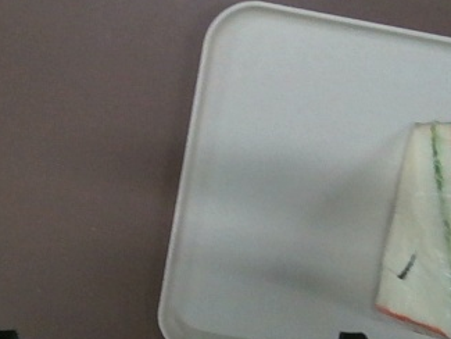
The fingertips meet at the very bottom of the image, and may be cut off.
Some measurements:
Relative to where the gripper currently aims, the tray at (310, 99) lies 0.07 m right and 0.06 m up.
The camera is separated from the tray by 0.38 m.
